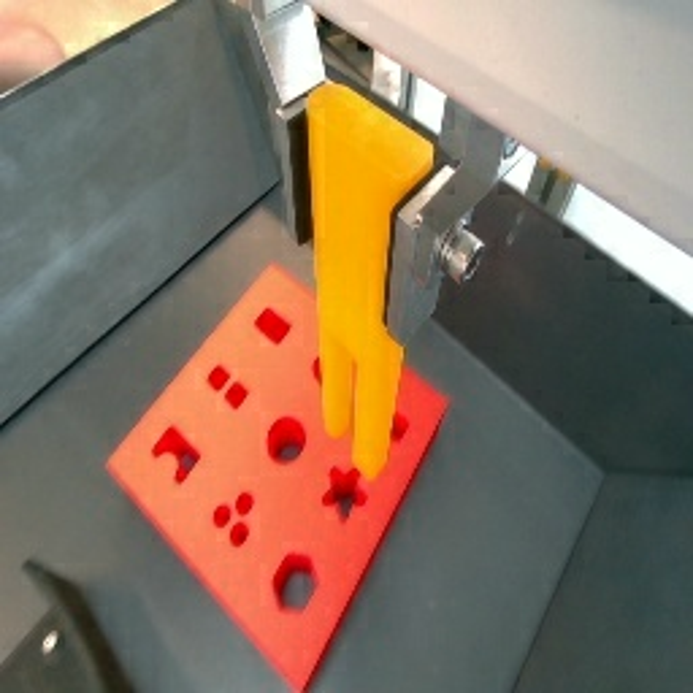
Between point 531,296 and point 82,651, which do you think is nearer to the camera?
point 82,651

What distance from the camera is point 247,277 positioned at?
0.538m

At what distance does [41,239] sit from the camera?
0.464 m

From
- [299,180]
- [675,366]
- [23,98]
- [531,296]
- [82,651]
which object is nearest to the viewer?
[299,180]

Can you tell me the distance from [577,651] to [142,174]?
22.96 inches

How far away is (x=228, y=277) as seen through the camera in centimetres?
53.8

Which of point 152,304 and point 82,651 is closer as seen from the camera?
point 82,651

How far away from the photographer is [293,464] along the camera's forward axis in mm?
385

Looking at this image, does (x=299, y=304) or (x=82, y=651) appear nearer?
(x=82, y=651)

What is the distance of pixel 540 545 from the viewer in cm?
40.4

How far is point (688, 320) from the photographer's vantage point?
1.083 feet

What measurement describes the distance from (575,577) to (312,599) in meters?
0.240

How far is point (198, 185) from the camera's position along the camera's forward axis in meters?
0.550

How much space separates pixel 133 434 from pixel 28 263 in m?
0.206

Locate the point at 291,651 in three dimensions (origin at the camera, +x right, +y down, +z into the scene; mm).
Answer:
(-37, 176, 322)

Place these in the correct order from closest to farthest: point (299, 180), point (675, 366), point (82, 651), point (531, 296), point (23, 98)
point (299, 180) → point (82, 651) → point (675, 366) → point (531, 296) → point (23, 98)

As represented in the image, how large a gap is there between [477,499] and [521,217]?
21.0 cm

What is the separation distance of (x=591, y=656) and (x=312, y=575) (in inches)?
9.11

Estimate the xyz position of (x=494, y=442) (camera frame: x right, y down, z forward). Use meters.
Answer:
(0.165, 0.077, 0.449)

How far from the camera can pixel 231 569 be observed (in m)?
0.345

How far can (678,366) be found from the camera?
0.347 m

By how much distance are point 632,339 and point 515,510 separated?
0.521 feet

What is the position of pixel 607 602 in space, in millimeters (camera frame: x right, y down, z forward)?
(225, 161, 350)
